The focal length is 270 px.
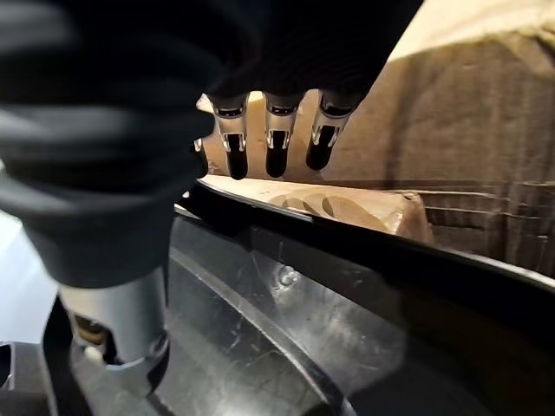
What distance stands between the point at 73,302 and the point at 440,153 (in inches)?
10.17

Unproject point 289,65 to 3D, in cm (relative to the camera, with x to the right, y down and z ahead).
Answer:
(0.7, -4.1, 7.3)

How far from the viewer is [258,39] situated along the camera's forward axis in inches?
2.37

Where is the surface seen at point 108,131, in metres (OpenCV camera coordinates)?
(-0.025, -0.015, 0.045)

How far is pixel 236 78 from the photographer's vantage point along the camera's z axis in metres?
0.07

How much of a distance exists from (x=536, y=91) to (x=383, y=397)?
19.3cm

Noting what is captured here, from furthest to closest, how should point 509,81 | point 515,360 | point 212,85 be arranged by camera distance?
point 509,81 → point 515,360 → point 212,85

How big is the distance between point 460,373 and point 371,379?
0.03m

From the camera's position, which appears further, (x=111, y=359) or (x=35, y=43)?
(x=111, y=359)

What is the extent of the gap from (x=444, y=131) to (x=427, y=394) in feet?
0.64

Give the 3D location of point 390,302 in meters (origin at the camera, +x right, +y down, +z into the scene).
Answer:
(0.050, 0.032, 0.108)

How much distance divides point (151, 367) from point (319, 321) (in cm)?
7.1

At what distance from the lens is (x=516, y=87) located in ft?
0.54

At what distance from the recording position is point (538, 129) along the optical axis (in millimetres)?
171

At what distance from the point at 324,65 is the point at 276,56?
0.01 metres

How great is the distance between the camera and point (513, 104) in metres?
0.17

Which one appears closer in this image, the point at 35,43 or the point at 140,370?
the point at 35,43

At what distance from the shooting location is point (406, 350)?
9.8 cm

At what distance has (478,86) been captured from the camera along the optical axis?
17.8 centimetres

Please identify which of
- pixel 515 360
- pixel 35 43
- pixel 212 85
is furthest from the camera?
pixel 515 360

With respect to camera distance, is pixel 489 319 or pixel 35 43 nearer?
pixel 35 43

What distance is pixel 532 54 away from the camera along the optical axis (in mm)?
149

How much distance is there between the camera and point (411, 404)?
94mm
